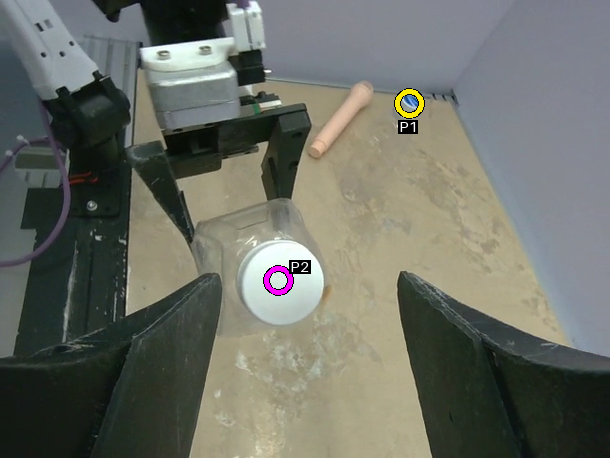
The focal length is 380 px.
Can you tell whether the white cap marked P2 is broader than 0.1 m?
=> No.
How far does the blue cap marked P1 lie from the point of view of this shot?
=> Approximately 0.511 m.
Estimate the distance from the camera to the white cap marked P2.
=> Approximately 0.171 m.
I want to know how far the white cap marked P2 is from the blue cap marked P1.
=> Approximately 0.422 m.
